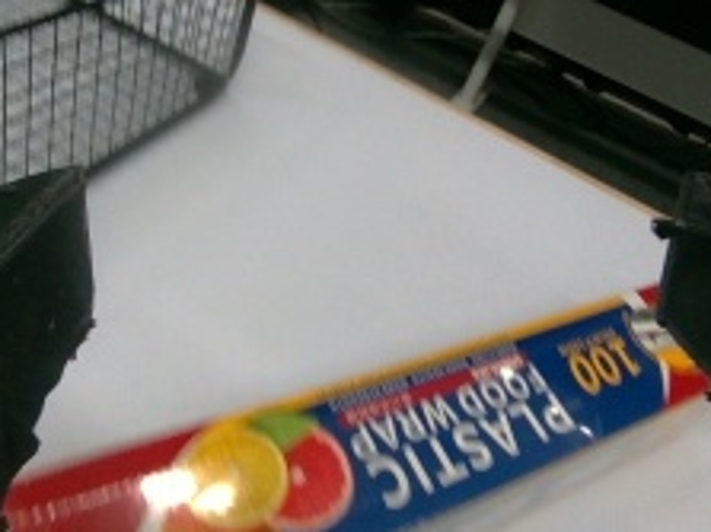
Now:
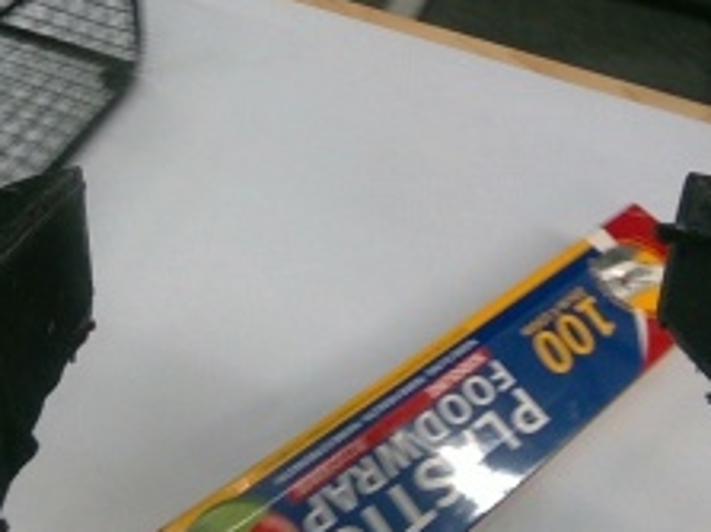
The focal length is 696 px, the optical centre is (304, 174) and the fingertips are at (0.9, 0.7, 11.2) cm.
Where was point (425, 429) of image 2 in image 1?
[465, 402]
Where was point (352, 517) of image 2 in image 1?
[395, 453]
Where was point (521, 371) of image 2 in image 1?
[555, 380]
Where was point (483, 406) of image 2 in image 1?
[518, 398]
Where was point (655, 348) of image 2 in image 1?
[675, 395]
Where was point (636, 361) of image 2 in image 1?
[658, 402]
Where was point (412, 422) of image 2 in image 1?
[455, 393]
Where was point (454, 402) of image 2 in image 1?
[493, 389]
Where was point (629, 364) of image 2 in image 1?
[652, 403]
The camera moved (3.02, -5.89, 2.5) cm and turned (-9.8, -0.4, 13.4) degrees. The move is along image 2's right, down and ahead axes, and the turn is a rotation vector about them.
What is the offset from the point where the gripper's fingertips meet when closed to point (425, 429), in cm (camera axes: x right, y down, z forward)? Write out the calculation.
Same point in image 1: (465, 402)
Lens distortion: small
With the camera's turn undone = (465, 402) rotated by (9.8, 0.4, -13.4) degrees = (498, 235)
Parallax in y = 235 − 429 = -194 px
Pixels from centre = 235 − 174 = 61 px
Depth = (focal length × move down − pixels from centre × move ahead) ÷ parallax = (696 × (-5.89) − 61 × 2.5) ÷ (-194) = (-4099.44 − 152.5) ÷ (-194) = -4251.94 ÷ (-194) = 21.9 cm
Right of the camera = (x − centre x) × depth ÷ focal length = (425 − 304) × 21.9 ÷ 696 = 3.8 cm
Down from the camera = (y − centre y) × depth ÷ focal length = (429 − 174) × 21.9 ÷ 696 = 8.0 cm
From the fingertips = (right, down, depth) − fingertips = (3.8, 8.0, 21.9) − (0.9, 0.7, 11.2) = (2.9, 7.3, 10.7) cm
Between the fingers? no
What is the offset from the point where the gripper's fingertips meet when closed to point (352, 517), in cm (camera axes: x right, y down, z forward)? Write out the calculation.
Same point in image 1: (395, 453)
Lens distortion: small
With the camera's turn undone = (395, 453) rotated by (9.8, 0.4, -13.4) degrees = (441, 296)
Parallax in y = 296 − 517 = -221 px
Pixels from centre = 296 − 174 = 122 px
Depth = (focal length × move down − pixels from centre × move ahead) ÷ parallax = (696 × (-5.89) − 122 × 2.5) ÷ (-221) = (-4099.44 − 305) ÷ (-221) = -4404.44 ÷ (-221) = 19.9 cm
Right of the camera = (x − centre x) × depth ÷ focal length = (352 − 304) × 19.9 ÷ 696 = 1.4 cm
Down from the camera = (y − centre y) × depth ÷ focal length = (517 − 174) × 19.9 ÷ 696 = 9.8 cm
From the fingertips = (right, down, depth) − fingertips = (1.4, 9.8, 19.9) − (0.9, 0.7, 11.2) = (0.5, 9.1, 8.7) cm
Between the fingers? no
